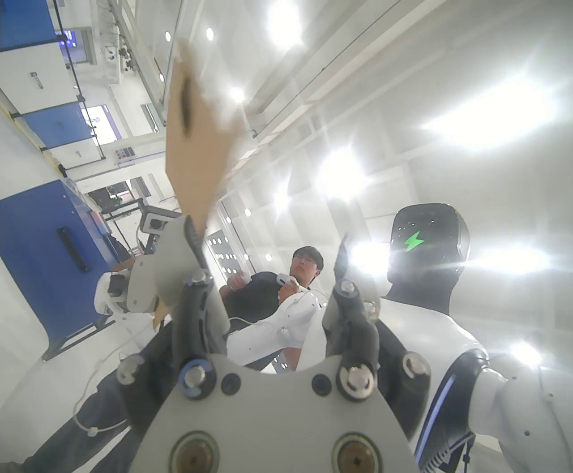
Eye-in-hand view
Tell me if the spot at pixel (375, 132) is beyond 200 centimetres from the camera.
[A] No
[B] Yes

B

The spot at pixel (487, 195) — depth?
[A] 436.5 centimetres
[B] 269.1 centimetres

B

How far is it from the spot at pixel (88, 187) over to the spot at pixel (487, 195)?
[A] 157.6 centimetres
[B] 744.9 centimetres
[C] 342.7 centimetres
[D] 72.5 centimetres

B

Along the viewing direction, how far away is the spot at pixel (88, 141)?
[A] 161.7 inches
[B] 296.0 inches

A

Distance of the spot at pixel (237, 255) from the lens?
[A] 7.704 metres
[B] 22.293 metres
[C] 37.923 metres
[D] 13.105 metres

A

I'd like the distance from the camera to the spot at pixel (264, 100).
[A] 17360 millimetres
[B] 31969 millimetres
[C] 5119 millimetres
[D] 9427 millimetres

C

